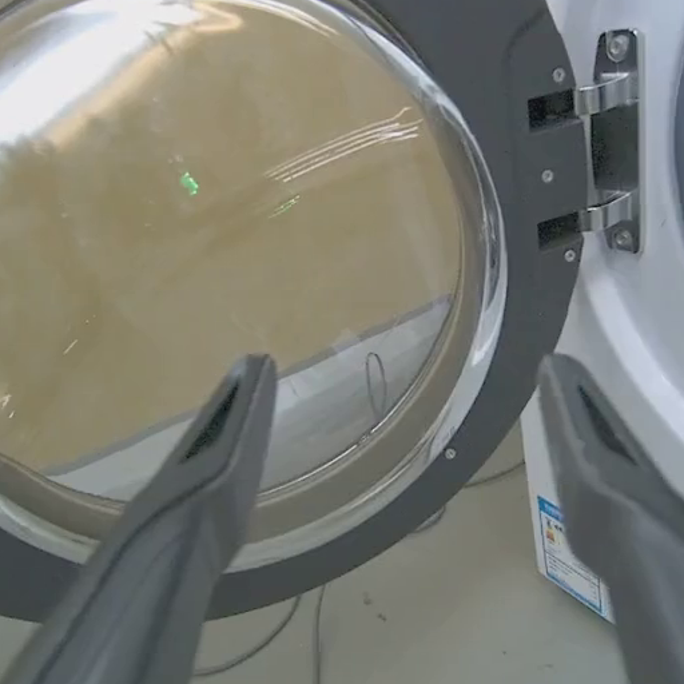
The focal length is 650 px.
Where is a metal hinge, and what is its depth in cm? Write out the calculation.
Pixel: (608, 100)
Endpoints: (606, 32), (608, 245)
Span in the image = sqrt((608 - 606)**2 + (245 - 32)**2) = 213 px
Physical span ~ 13.4 cm
Distance from the camera = focal length * physical span / span in the image = 650 * 13.4 / 213 = 40.9 cm
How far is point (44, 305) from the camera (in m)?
0.301
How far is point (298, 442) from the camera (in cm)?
36.4
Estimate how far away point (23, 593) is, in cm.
35.6
